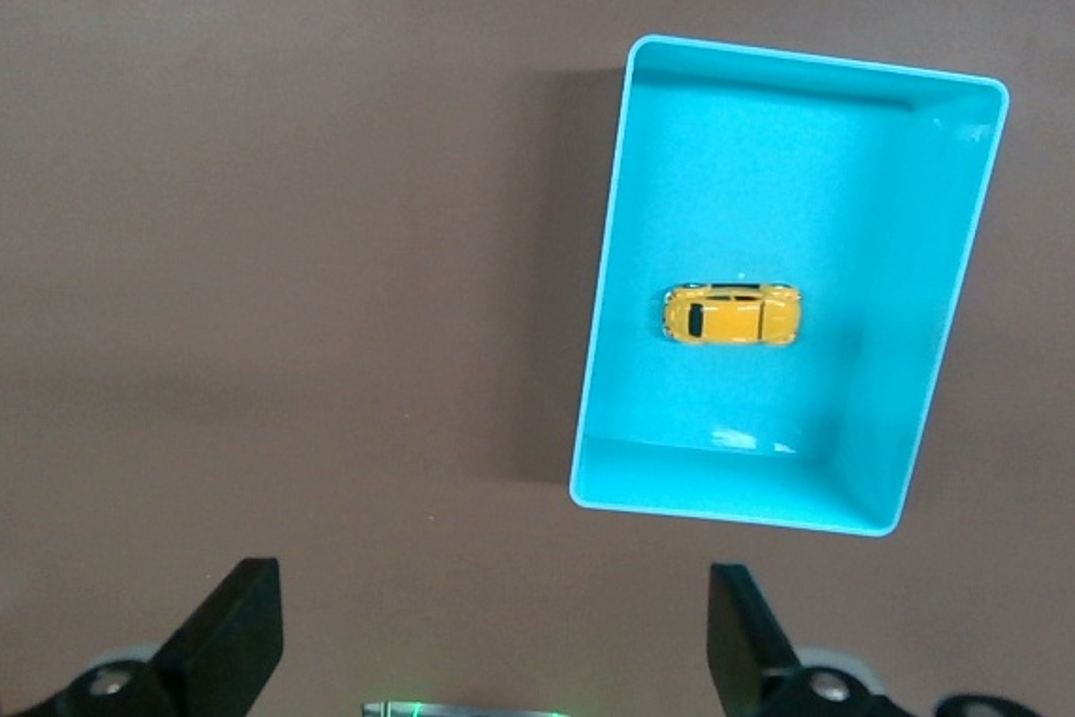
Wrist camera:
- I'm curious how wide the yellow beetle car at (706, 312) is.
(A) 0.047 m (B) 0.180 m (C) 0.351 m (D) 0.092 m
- (A)
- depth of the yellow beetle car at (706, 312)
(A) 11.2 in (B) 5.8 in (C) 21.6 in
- (C)
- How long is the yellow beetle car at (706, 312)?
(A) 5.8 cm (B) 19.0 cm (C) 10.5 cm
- (C)
